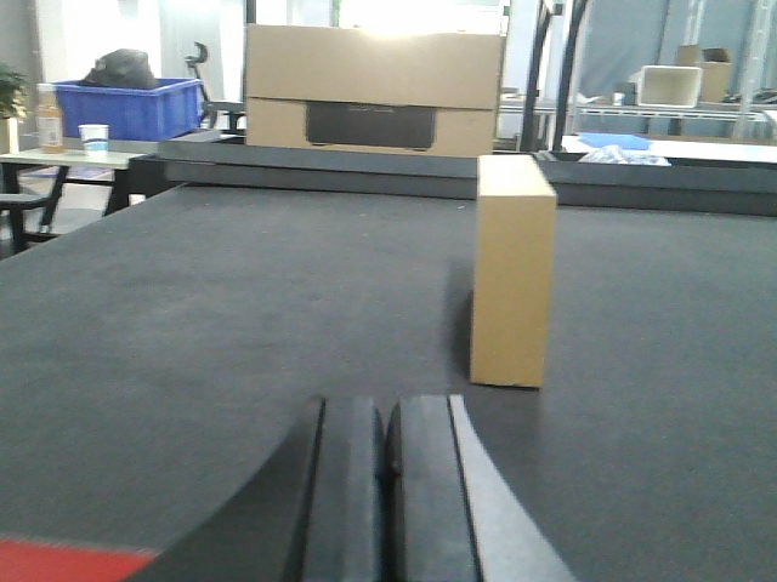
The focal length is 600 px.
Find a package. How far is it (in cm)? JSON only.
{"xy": [349, 90], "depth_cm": 119.2}
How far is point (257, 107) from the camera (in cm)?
122.9
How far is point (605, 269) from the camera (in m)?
0.730
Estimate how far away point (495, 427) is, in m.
0.409
